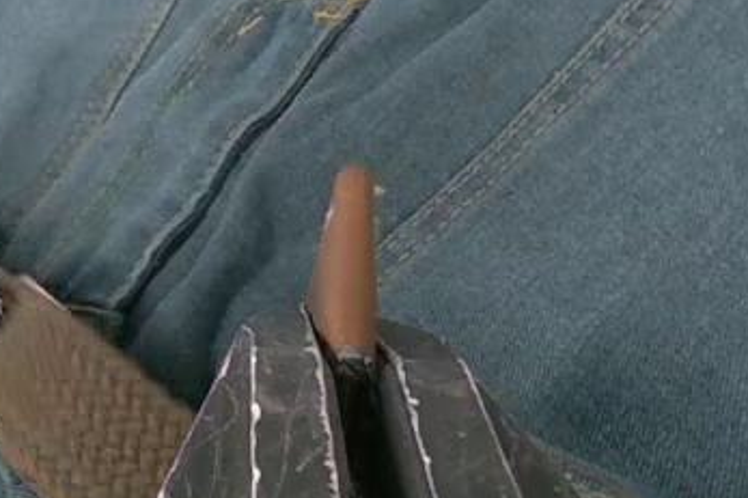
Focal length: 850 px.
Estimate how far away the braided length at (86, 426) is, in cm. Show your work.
Physical size ≈ 3.3 cm
Endpoints: (27, 479), (145, 375)
Apparent size = √((145 − 27)² + (479 − 375)²) = 157 px
Depth = focal length × physical size ÷ apparent size = 850 × 3.3 ÷ 157 = 17.9 cm
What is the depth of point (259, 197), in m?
0.235
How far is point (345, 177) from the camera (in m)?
0.100
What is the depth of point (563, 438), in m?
0.172
